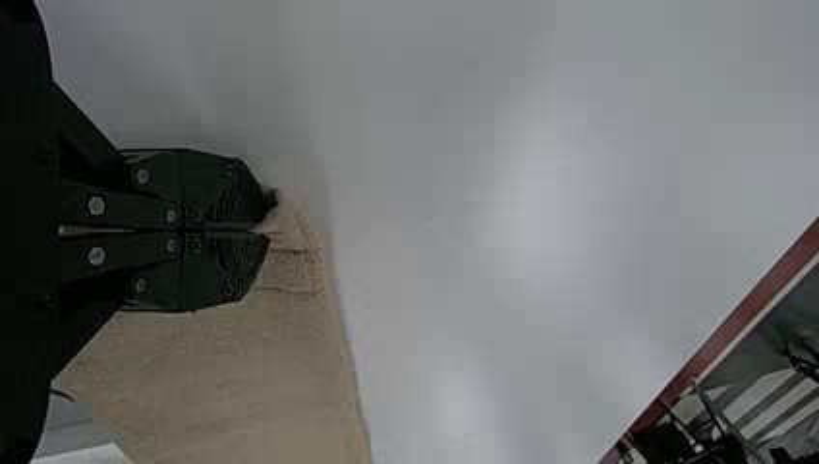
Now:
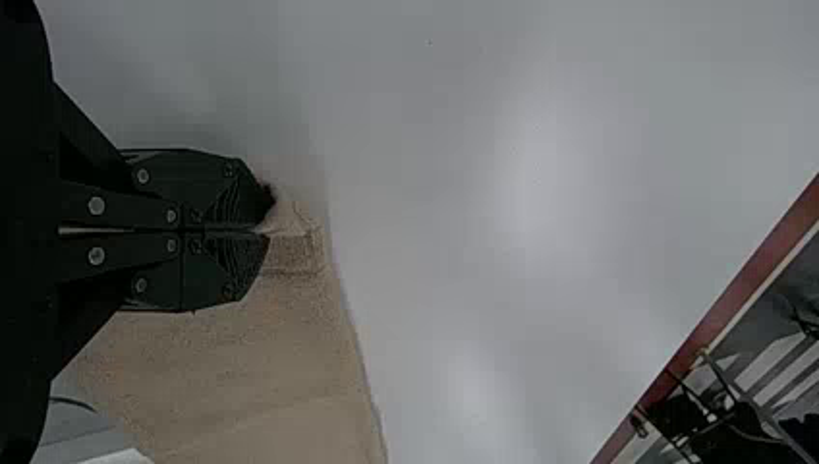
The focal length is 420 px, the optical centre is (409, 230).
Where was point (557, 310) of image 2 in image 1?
[552, 338]
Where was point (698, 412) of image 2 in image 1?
[684, 442]
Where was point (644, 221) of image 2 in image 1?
[644, 256]
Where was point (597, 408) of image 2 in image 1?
[586, 436]
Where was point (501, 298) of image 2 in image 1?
[498, 324]
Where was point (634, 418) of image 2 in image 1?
[621, 444]
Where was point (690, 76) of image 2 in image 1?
[698, 120]
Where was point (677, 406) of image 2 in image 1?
[662, 436]
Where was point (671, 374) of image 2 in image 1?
[661, 402]
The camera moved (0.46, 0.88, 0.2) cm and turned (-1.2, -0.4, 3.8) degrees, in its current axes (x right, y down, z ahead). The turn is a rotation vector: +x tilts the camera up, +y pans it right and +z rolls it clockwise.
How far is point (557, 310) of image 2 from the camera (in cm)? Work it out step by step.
Same point in image 1: (552, 338)
Lens distortion: small
Corrected for the turn = (552, 338) rotated by (1.2, 0.4, -3.8) degrees = (561, 319)
Parallax in y = 319 - 310 = 9 px, too small to triangulate
Estimated depth ≈ 37.6 cm
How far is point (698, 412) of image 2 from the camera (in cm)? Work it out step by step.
Same point in image 1: (684, 442)
Lens distortion: small
Corrected for the turn = (684, 442) rotated by (1.2, 0.4, -3.8) degrees = (699, 413)
Parallax in x = 699 - 698 = 1 px, too small to triangulate
Estimated depth ≈ 326.2 cm
